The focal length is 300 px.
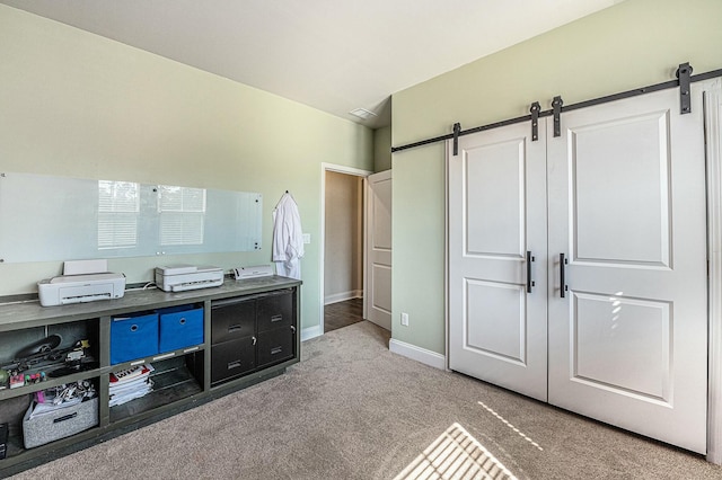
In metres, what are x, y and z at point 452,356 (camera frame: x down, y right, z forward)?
(1.05, 0.83, 2.73)

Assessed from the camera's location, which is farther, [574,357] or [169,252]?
[169,252]

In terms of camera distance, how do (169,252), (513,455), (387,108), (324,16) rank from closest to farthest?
(513,455) → (324,16) → (169,252) → (387,108)

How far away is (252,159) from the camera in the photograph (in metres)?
3.09

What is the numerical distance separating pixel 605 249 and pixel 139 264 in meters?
3.41

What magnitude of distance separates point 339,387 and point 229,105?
2.77 m

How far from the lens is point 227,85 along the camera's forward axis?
9.51 feet

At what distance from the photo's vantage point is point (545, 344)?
7.24 feet

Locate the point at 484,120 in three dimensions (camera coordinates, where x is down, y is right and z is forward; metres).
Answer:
(-1.01, 1.04, 2.54)

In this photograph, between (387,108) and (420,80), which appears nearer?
(420,80)

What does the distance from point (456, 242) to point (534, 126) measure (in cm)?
107

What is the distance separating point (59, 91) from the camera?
6.93ft

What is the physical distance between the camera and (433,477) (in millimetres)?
1577

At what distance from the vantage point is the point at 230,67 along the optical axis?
269 centimetres

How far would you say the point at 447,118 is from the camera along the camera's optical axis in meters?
2.80

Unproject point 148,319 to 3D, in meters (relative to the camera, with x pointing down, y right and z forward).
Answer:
(0.53, -1.41, 2.00)

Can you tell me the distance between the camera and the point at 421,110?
300cm

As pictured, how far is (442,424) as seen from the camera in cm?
200

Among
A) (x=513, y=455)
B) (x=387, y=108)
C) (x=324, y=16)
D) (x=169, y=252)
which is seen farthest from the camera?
(x=387, y=108)

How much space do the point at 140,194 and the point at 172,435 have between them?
1.79 meters

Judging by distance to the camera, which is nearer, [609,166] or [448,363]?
[609,166]

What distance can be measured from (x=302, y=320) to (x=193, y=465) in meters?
1.93

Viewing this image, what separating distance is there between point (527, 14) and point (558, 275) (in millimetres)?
1792
